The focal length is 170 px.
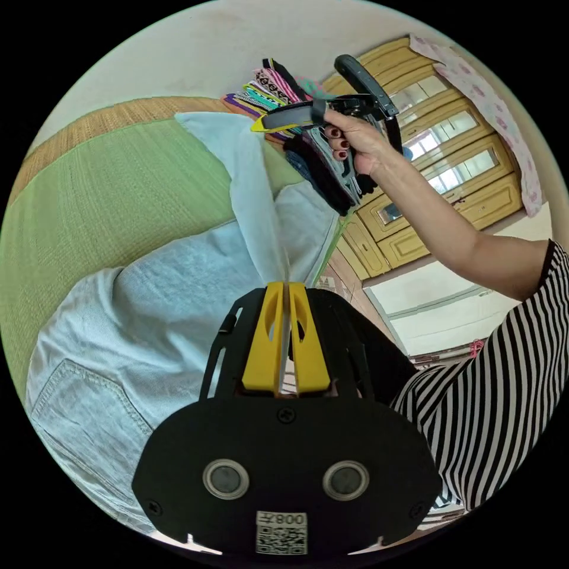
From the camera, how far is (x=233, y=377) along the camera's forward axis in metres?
0.06

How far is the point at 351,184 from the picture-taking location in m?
0.50

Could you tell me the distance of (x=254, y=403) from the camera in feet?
0.17

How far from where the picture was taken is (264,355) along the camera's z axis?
0.242 ft

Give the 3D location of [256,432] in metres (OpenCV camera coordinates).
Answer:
(-0.010, 0.046, 0.042)

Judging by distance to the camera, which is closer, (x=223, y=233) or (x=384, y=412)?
(x=384, y=412)

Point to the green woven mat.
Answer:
(101,201)

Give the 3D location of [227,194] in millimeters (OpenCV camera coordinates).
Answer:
(-111, -178, 270)

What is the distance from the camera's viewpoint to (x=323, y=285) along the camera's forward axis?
1.20 m

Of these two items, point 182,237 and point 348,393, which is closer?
point 348,393

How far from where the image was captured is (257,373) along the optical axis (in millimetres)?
66

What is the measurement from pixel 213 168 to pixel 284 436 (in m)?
0.40

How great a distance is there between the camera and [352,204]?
535 mm

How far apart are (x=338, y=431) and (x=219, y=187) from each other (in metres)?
0.36

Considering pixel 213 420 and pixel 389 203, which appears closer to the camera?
pixel 213 420

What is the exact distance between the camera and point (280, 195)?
37.1cm

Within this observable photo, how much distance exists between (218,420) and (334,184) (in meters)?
0.64

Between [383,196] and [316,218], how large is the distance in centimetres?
96.9
